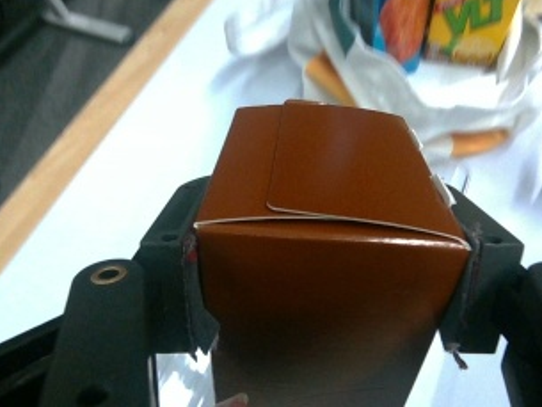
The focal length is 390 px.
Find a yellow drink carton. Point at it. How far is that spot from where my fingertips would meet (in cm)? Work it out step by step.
Where the fingertips would meet: pixel (310, 219), depth: about 11.4 cm
Yellow drink carton: pixel (475, 6), depth: about 31.9 cm
Ahead = object depth - fingertip depth = 31.9 - 11.4 = 20.5 cm
Right of the fingertips: about 15.5 cm
Down from the fingertips: about -16.4 cm
Distance = sqrt(ahead^2 + right^2 + down^2) = sqrt(20.5^2 + 15.5^2 + (-16.4)^2) = 30.5 cm
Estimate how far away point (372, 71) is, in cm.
26.7
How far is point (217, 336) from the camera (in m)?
0.09
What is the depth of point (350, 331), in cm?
8.5
